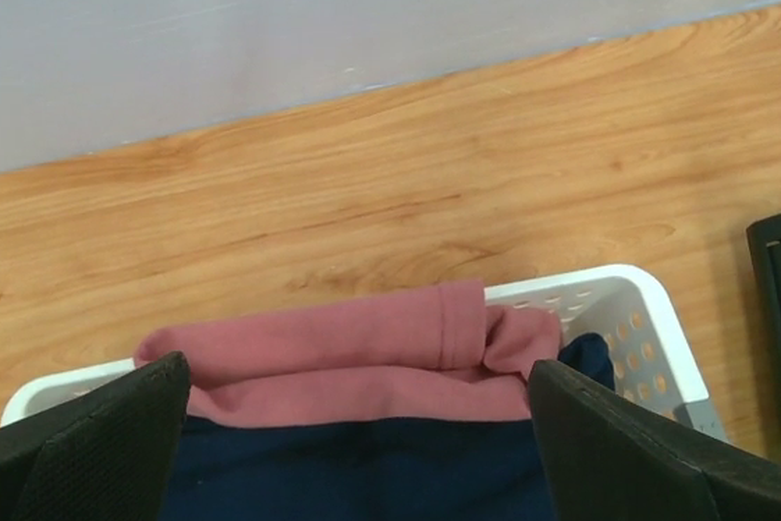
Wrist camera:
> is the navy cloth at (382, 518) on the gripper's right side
Yes
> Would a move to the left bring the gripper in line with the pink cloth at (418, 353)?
No
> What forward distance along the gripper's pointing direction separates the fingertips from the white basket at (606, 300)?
Approximately 9.5cm
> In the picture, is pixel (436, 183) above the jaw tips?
Yes
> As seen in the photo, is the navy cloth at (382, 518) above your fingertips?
No
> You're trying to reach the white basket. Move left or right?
Right
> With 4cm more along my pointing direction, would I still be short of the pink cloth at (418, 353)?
Yes
